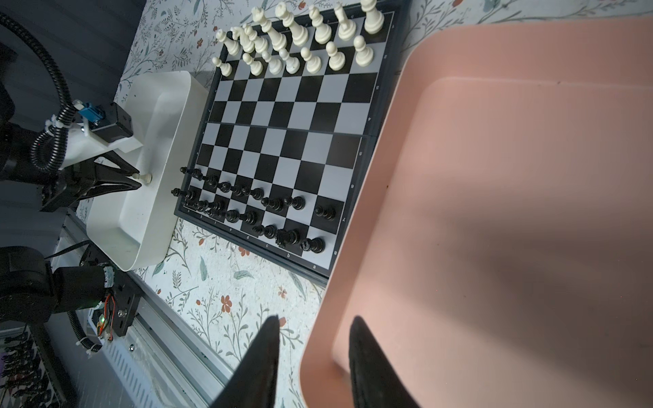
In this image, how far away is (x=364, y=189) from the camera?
0.169 m

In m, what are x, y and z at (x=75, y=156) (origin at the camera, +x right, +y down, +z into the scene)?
(-0.273, -0.045, 0.261)

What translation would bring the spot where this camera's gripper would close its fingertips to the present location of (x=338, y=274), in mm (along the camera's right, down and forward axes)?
(18, 3, 77)

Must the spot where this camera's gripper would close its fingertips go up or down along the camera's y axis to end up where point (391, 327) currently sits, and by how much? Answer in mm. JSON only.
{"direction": "down", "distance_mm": 44}

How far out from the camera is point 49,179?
27.5 cm

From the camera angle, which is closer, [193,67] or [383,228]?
[383,228]

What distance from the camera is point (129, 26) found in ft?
1.864

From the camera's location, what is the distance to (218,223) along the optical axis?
0.875 ft

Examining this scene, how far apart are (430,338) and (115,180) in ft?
1.355

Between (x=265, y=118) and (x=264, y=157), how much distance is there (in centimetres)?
4.3

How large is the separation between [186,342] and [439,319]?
11.42 inches

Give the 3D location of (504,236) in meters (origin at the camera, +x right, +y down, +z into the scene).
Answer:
(0.128, 0.024, 0.155)

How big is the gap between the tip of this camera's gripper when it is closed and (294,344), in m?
0.147

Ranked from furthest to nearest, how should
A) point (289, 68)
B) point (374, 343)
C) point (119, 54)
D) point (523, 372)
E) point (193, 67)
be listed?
point (119, 54), point (193, 67), point (289, 68), point (523, 372), point (374, 343)

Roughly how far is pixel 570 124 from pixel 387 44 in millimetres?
142

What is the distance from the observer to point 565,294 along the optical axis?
13.7 centimetres

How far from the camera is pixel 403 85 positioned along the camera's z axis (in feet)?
0.565

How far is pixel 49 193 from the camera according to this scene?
0.277 metres

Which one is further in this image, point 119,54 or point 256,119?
point 119,54

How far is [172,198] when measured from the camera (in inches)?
12.49

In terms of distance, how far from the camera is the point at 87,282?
13.90 inches

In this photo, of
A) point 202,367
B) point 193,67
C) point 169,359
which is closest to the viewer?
point 202,367

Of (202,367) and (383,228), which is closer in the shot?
(383,228)

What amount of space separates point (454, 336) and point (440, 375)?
0.088ft

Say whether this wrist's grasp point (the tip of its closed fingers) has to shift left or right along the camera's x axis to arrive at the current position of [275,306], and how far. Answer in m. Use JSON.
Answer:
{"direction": "left", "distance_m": 0.039}

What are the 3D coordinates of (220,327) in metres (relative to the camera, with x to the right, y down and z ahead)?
(-0.108, 0.139, 0.263)

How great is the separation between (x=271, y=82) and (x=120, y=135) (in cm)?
18.5
